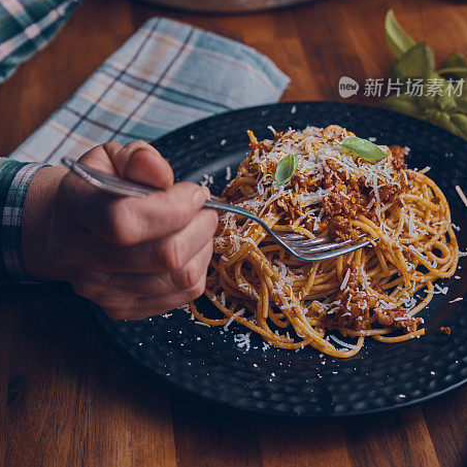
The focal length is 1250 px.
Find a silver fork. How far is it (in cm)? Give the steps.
Location: (285, 240)
Opposite edges: (65, 166), (371, 243)
Apparent span = sqrt((371 - 65)^2 + (243 - 166)^2) = 316 px
Physical span: about 19.3 cm
Distance from the camera = focal length * physical span / apparent span = 1250 * 19.3 / 316 = 76.3 cm
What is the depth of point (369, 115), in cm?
86.6
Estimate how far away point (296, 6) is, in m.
1.082
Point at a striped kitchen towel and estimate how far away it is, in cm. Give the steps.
Location: (156, 90)
Opposite edges: (11, 154), (263, 55)
Apparent span = sqrt((263 - 11)^2 + (154 - 55)^2) = 271 px
Physical span: about 20.7 cm
Distance from the camera = focal length * physical span / apparent span = 1250 * 20.7 / 271 = 95.5 cm
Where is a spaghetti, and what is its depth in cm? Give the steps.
Location: (340, 218)
Opposite edges: (212, 259), (454, 232)
Apparent span = sqrt((454 - 212)^2 + (259 - 232)^2) = 244 px
Physical span: about 15.2 cm
Distance from the camera = focal length * physical span / apparent span = 1250 * 15.2 / 244 = 77.9 cm
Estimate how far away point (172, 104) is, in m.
0.950
